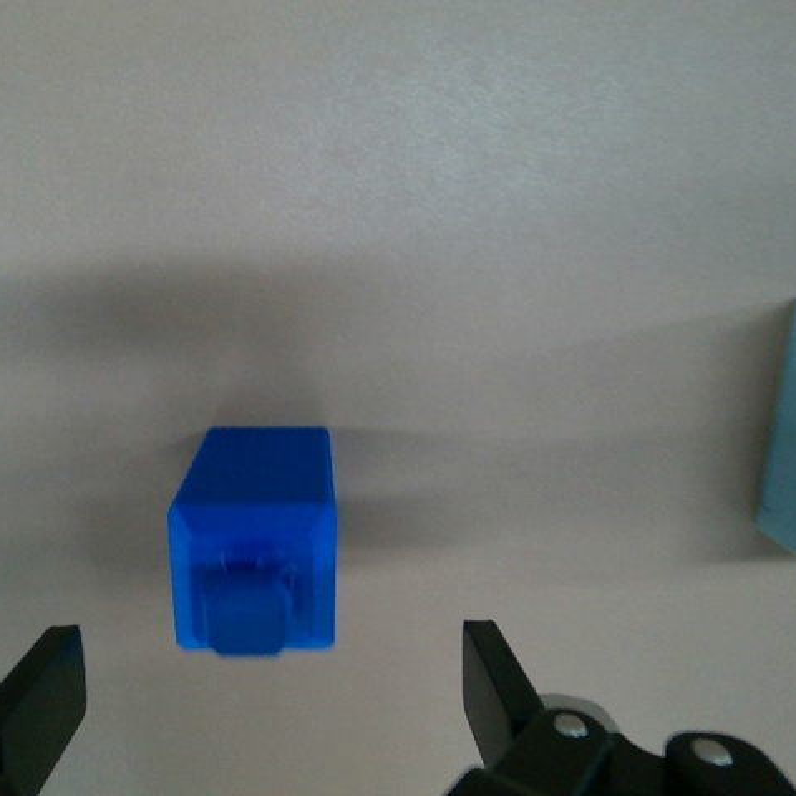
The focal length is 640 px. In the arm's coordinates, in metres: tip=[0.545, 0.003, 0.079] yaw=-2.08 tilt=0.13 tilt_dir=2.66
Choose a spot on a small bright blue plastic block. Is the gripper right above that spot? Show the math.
Small bright blue plastic block: pixel (254, 509)
Going straight down, the gripper lands at: (282, 582)
Error right in the image ≈ -0.008 m
Error up in the image ≈ 0.018 m
Image right, in the arm's axes = (cos(yaw), sin(yaw)) = (cos(-2.08), sin(-2.08)) = (-0.487, -0.873)
Image up, in the arm's axes = (-sin(yaw), cos(yaw)) = (0.873, -0.487)
Move = error right * image right + error up * image up = -0.008 * (-0.487, -0.873) + 0.018 * (0.873, -0.487) = (0.020, -0.002) m
Target = tip + move = (0.545, 0.003) + (0.020, -0.002) = (0.565, 0.001) m
Distance to move = sqrt(0.020^2 + (-0.002)^2) = 0.02010 m
Lined up (within 0.02 m)? 0.02010 >= 0.02, so no
